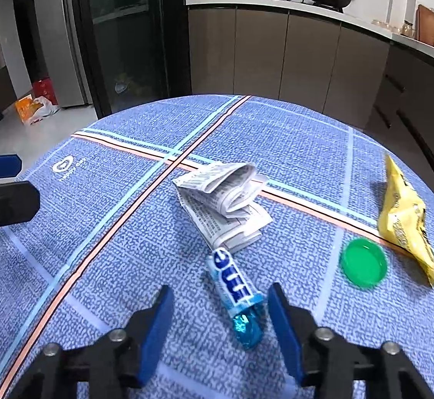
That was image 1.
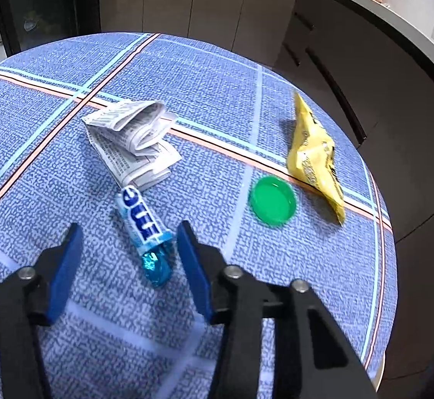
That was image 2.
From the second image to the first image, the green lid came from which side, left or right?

left

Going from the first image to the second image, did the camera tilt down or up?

down

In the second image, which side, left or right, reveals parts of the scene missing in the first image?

right

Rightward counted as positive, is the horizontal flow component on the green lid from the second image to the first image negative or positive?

positive

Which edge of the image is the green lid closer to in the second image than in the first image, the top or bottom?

top

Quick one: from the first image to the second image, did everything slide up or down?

up

